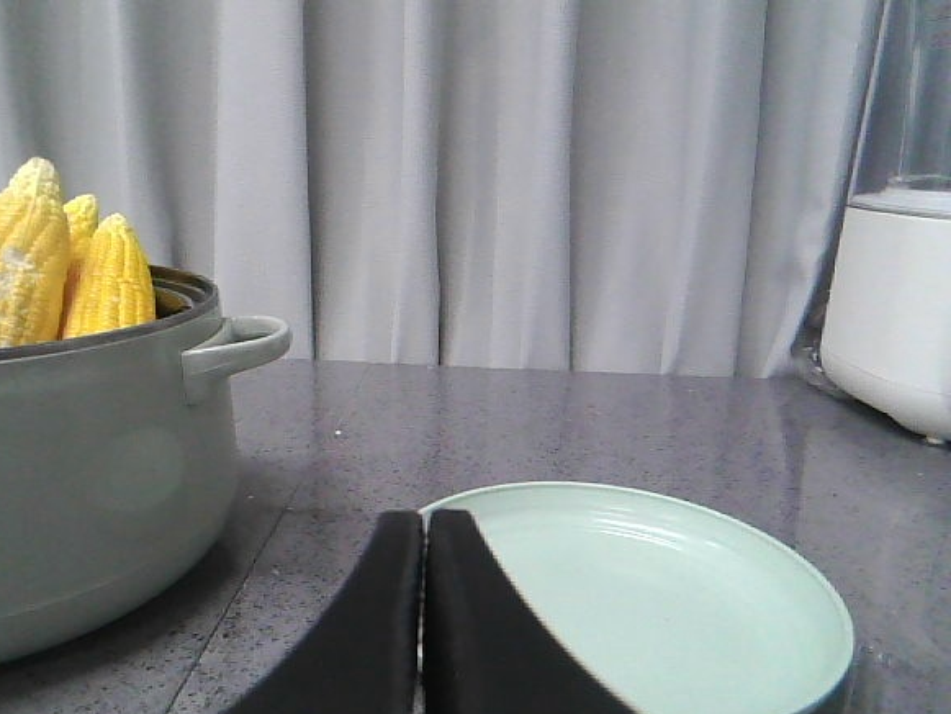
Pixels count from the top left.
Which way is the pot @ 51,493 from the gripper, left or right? left
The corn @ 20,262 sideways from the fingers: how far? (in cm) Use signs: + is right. -18
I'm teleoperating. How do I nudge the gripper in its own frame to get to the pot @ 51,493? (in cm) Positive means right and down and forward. [-14, 8, 17]
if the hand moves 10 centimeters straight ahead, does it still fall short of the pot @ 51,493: Yes
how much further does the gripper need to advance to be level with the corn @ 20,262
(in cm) 27
